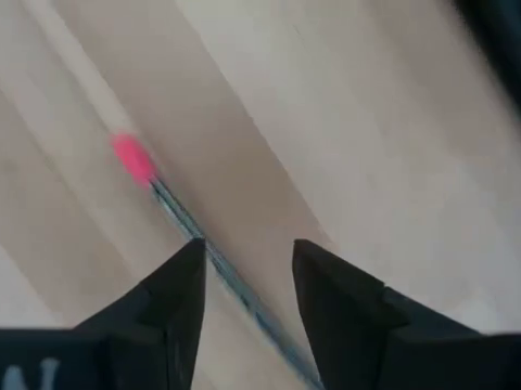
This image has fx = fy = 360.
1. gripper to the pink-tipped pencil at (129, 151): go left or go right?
Left.
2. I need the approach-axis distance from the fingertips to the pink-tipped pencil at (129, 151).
Around 7.2 cm.
